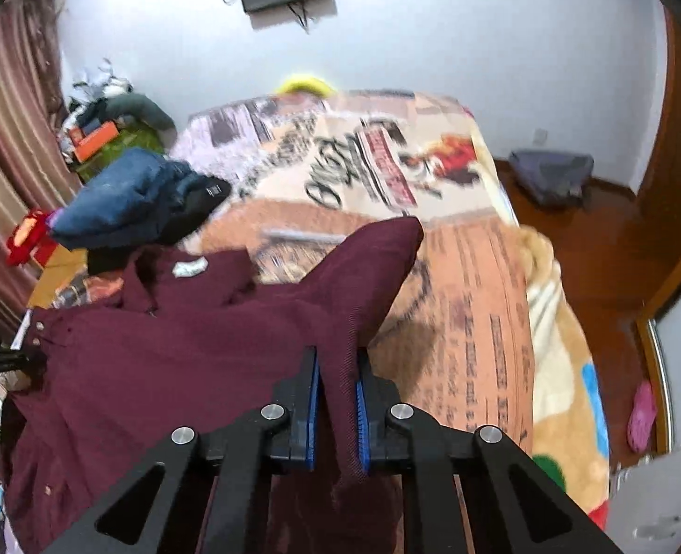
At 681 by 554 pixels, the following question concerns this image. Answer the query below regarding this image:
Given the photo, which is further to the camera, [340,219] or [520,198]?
[520,198]

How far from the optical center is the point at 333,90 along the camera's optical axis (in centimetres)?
121.3

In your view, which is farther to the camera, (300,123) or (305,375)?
(300,123)

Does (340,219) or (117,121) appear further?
(117,121)

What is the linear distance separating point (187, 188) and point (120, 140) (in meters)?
1.38

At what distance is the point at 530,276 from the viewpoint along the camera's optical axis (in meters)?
0.27

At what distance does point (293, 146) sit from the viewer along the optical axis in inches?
22.13

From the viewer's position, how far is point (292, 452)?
63 mm

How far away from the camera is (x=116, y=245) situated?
0.34 m

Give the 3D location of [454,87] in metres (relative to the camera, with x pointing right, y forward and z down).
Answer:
(0.551, 1.085, -0.909)

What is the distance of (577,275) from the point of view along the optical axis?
0.85 meters

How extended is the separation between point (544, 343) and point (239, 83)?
1.64 metres

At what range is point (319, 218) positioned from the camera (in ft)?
1.23

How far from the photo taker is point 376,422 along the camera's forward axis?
7.3cm

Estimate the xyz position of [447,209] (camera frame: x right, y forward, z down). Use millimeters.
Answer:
(162, 409, -102)

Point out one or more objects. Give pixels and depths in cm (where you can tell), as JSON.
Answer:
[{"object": "bed", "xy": [480, 303], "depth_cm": 22.3}, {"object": "maroon shirt", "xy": [162, 359]}]

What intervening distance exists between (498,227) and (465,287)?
137 millimetres

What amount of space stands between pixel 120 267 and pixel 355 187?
42.1 cm
